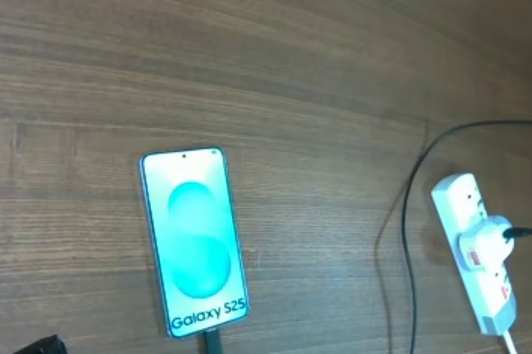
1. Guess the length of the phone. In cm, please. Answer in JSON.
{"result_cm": 14.2}
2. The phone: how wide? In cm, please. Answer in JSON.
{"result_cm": 6.6}
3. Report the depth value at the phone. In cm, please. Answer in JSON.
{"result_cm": 38.4}
